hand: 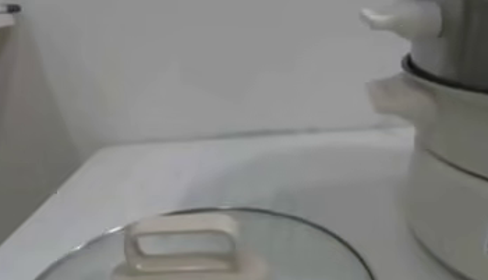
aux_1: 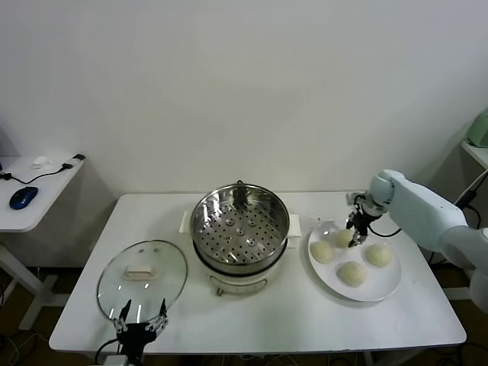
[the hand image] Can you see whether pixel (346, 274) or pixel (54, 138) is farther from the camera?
Pixel (54, 138)

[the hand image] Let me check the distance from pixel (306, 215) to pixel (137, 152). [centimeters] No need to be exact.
32 cm

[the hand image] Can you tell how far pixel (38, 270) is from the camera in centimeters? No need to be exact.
41 cm

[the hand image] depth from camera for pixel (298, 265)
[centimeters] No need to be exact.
37 cm

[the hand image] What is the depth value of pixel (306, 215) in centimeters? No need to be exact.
46 cm

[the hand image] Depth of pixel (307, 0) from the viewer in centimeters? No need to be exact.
64 cm

